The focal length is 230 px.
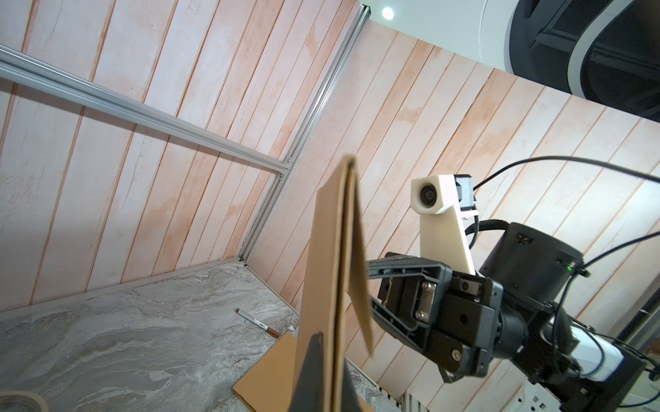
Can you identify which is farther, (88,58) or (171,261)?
(171,261)

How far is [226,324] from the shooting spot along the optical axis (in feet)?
1.915

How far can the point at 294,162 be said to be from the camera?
86.4cm

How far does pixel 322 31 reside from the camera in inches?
27.74

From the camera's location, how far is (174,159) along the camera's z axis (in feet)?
1.725

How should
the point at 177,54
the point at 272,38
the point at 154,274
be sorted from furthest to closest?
the point at 154,274 → the point at 272,38 → the point at 177,54

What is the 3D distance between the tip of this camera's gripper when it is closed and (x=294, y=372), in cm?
4.8

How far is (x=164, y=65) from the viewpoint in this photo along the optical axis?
0.428 m

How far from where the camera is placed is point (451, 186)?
199 mm

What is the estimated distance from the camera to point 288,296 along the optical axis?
86.4 centimetres

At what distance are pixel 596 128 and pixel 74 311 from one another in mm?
1236

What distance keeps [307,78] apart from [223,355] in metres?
0.764

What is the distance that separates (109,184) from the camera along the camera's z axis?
442 millimetres

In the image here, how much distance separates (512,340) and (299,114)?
77.8 centimetres

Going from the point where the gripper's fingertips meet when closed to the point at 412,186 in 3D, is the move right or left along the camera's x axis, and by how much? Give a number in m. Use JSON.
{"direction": "right", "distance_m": 0.084}

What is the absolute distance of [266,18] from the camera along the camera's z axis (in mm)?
546

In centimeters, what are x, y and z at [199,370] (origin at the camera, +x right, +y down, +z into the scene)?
(-24.6, 29.7, 45.7)

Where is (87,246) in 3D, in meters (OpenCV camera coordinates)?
(-0.470, 0.066, 0.458)

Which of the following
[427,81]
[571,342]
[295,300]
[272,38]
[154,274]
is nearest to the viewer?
[571,342]

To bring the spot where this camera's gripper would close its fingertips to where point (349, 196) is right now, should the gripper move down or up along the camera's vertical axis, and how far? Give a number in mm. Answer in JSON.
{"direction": "up", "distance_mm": 56}

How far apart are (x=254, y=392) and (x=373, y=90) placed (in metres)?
0.859

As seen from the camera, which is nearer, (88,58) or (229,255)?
(88,58)

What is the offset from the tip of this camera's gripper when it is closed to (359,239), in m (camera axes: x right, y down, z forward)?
(0.015, -0.039, 0.002)

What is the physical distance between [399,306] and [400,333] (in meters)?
0.024

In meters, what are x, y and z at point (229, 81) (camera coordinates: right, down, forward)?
(-0.224, -0.288, 0.548)

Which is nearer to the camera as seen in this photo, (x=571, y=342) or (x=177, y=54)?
(x=571, y=342)

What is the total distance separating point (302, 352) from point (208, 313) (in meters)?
0.579
